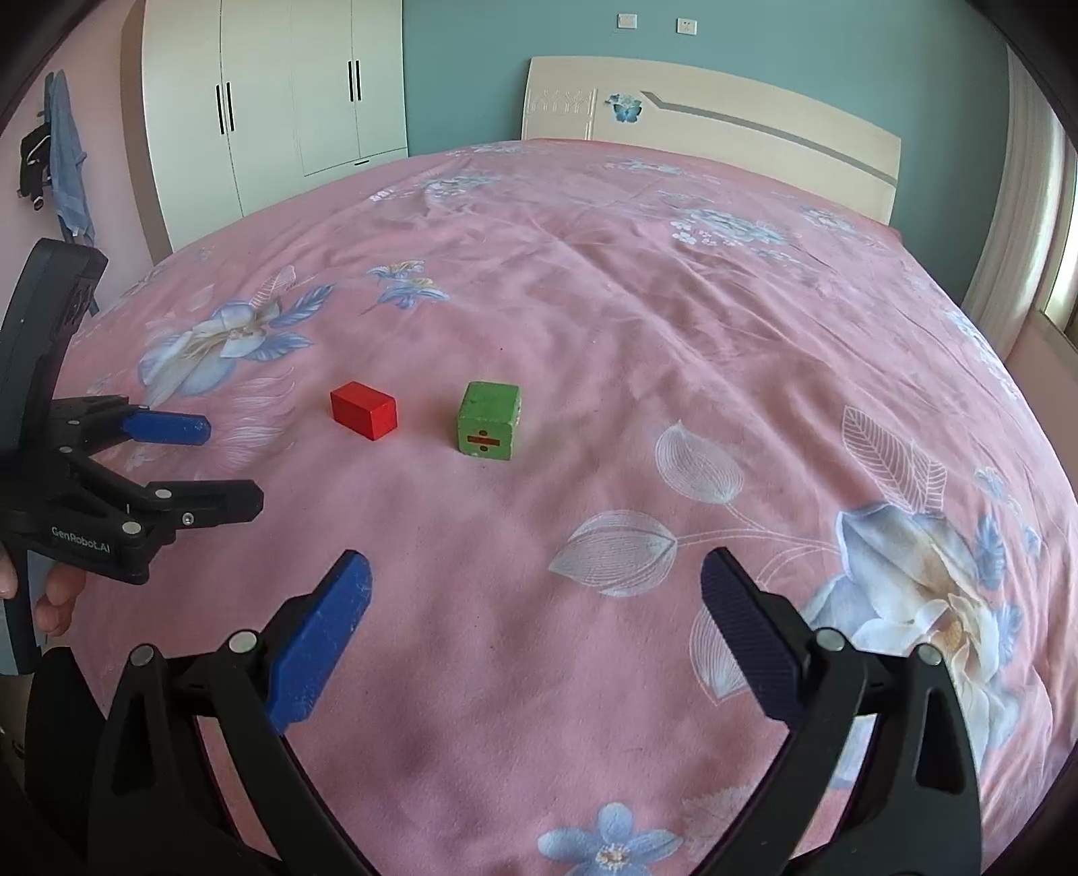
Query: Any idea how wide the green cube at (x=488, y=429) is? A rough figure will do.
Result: 32 mm
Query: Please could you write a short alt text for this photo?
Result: Two robotic grippers reach over a floral bed where a pair of small painted blocks rests.
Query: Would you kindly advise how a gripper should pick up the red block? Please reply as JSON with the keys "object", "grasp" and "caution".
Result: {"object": "red block", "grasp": "close the jaws gently on two opposite sides and lift straight up", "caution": "avoid pinching the soft fabric underneath"}
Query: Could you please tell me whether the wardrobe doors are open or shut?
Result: The wardrobe doors are shut.
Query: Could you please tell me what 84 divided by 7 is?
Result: 84 divided by 7 is 12.
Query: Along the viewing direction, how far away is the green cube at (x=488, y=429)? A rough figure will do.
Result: 212 mm
